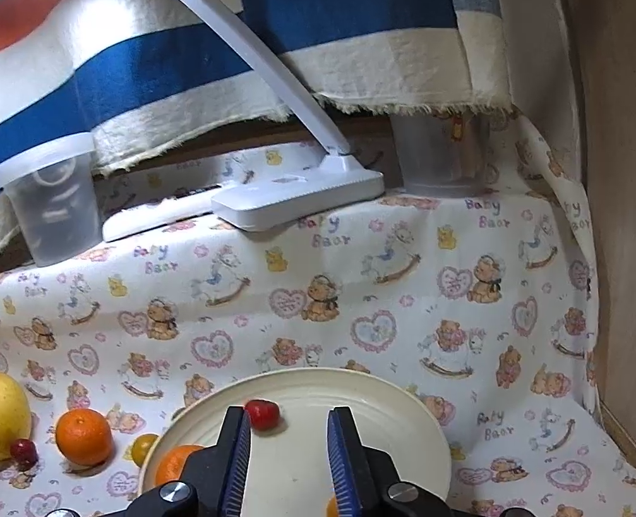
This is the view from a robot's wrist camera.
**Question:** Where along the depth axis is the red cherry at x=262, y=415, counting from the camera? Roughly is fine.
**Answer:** around 10 in

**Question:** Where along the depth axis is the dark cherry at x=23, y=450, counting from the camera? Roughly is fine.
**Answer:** around 9 in

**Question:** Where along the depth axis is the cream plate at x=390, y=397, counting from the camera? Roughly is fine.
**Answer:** around 11 in

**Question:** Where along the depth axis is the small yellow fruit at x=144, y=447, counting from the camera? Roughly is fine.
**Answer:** around 9 in

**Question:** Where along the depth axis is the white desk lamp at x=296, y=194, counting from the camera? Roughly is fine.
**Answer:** around 11 in

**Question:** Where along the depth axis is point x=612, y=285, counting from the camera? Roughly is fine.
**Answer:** around 10 in

